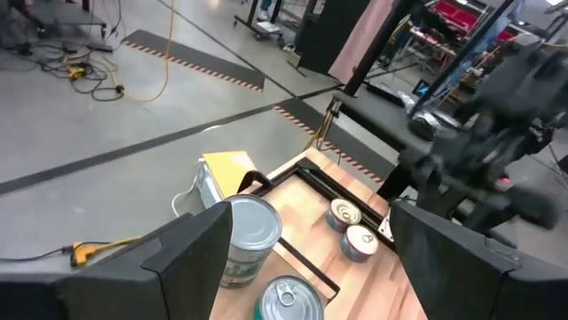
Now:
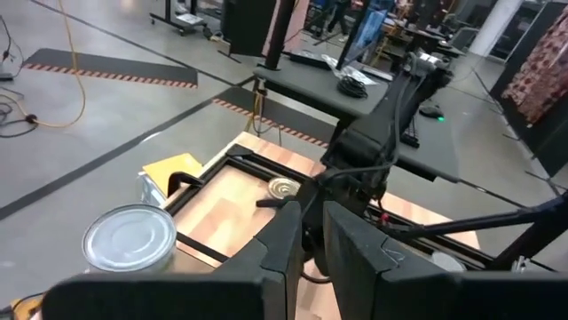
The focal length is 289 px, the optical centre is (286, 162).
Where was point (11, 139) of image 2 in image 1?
[100, 102]
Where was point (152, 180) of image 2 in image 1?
[209, 168]
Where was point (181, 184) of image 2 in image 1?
[254, 182]
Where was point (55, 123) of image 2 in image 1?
[137, 96]
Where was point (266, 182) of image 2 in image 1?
[327, 200]
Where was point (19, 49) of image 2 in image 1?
[124, 27]
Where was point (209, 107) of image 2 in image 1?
[268, 112]
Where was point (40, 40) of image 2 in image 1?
[140, 22]
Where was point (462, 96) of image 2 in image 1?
[528, 160]
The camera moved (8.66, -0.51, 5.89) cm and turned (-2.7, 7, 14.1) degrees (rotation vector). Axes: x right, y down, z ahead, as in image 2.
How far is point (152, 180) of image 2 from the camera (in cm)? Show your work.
Match in image 1: (209, 168)
Lens distortion: small
With the camera's turn undone = (209, 168) rotated by (2.7, -7, -14.1) degrees = (173, 178)
Disparity in x = 173 - 152 = 21 px
Pixels from centre = 173 - 286 = -113 px
Depth = (focal length * move right - pixels from centre * move ahead) / disparity = (289 * 8.66 - (-113) * 5.89) / 21 = (2502.74 - (-665.57)) / 21 = 3168.31 / 21 = 150.9 cm
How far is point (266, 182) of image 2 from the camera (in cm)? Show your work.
Match in image 1: (327, 200)
Lens distortion: small
With the camera's turn undone = (327, 200) rotated by (2.7, -7, -14.1) degrees = (298, 179)
Disparity in x = 298 - 266 = 32 px
Pixels from centre = 298 - 286 = 12 px
Depth = (focal length * move right - pixels from centre * move ahead) / disparity = (289 * 8.66 - 12 * 5.89) / 32 = (2502.74 - 70.68) / 32 = 2432.06 / 32 = 76.0 cm
